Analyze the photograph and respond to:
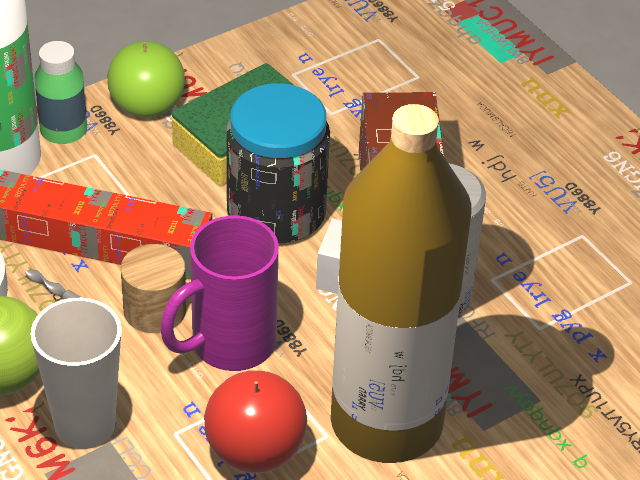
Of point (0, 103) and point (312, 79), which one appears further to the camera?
point (312, 79)

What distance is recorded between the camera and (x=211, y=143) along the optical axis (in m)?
1.571

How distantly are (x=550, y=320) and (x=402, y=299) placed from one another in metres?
0.274

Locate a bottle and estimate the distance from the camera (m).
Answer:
[399,294], 1.254 m

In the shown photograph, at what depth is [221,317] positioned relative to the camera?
1404mm

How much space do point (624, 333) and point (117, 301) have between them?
1.356 feet

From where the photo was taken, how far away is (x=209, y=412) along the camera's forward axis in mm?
1352

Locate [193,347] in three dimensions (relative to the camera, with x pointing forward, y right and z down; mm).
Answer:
(1429, -99, 84)

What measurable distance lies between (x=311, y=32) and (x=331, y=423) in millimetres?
471

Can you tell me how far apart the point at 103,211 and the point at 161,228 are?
0.052 meters

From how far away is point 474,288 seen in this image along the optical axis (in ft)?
4.981

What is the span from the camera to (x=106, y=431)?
1386 mm

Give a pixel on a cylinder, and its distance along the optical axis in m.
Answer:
(151, 285), 1.438 m

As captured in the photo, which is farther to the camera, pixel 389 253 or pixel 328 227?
pixel 328 227

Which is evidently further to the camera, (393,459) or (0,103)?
(0,103)

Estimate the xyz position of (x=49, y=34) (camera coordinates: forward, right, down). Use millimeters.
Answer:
(3022, -446, -339)

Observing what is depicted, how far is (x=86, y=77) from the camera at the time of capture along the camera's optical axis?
116.16 inches

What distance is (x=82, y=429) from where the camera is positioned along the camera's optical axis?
53.89 inches

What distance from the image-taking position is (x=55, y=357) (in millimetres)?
1372
